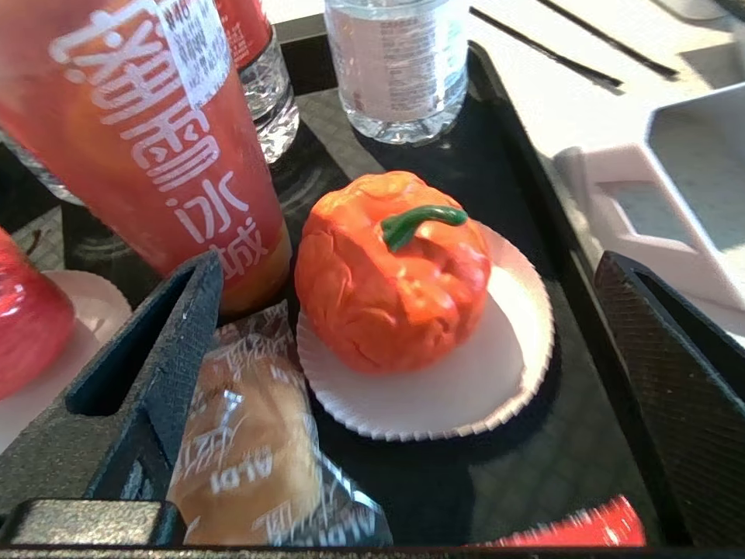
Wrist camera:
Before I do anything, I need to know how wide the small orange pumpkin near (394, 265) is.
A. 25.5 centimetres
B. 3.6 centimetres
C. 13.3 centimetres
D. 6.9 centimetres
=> D
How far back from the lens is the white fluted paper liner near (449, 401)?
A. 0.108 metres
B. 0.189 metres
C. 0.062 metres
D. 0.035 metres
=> B
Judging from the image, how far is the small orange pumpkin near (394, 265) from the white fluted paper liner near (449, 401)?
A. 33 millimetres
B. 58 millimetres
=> B
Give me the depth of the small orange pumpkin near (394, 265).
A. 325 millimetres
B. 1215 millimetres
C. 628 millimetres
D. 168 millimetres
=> D
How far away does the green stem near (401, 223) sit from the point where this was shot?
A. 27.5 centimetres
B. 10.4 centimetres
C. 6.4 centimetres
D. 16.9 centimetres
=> D
